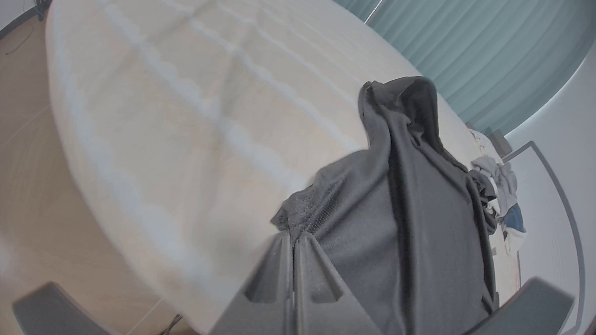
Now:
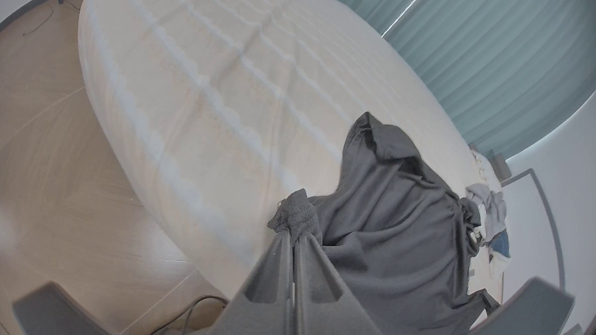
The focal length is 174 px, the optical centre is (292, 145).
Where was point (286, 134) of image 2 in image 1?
[234, 86]
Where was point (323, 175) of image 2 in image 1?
[287, 134]
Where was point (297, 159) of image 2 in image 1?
[248, 113]
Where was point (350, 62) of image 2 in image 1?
[327, 33]
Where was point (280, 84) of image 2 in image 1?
[234, 40]
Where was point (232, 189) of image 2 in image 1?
[147, 149]
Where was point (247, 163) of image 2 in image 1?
[173, 117]
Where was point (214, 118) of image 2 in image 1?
[143, 72]
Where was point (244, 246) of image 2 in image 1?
[156, 231]
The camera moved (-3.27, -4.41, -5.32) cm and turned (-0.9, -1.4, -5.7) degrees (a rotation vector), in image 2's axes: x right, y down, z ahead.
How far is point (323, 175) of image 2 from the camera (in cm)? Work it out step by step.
Match in image 1: (287, 134)
Lens distortion: small
Corrected for the turn = (287, 134) rotated by (0.9, 1.4, 5.7) degrees = (292, 131)
Parallax in y = 131 - 175 = -44 px
Pixels from centre = 131 - 145 = -14 px
Depth = (focal length * move down - pixels from centre * move ahead) / parallax = (174 * (-4.41) - (-14) * (-5.32)) / (-44) = (-767.34 - 74.48) / (-44) = -841.82 / (-44) = 19.1 cm
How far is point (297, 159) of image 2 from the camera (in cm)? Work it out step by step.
Match in image 1: (248, 113)
Lens distortion: small
Corrected for the turn = (248, 113) rotated by (0.9, 1.4, 5.7) degrees = (256, 106)
Parallax in y = 106 - 159 = -53 px
Pixels from centre = 106 - 145 = -39 px
Depth = (focal length * move down - pixels from centre * move ahead) / parallax = (174 * (-4.41) - (-39) * (-5.32)) / (-53) = (-767.34 - 207.48) / (-53) = -974.82 / (-53) = 18.4 cm
